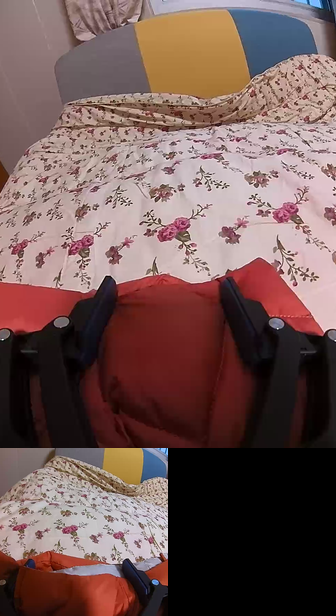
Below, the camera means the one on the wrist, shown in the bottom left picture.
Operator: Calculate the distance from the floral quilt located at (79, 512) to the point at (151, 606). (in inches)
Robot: 8.9 inches
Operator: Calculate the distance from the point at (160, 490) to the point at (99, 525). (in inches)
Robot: 39.4 inches
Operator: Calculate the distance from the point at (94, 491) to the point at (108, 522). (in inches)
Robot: 11.9 inches
